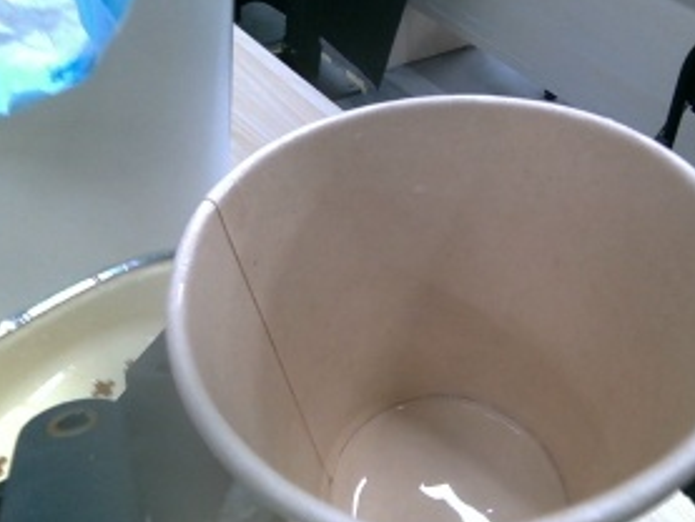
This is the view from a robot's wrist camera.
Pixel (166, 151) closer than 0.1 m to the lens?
Nope
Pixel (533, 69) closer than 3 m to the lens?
Yep
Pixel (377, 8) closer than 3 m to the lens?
Yep
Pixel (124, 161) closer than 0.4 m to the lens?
Yep
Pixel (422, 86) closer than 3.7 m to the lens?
Yep
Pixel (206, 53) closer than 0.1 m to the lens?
Nope
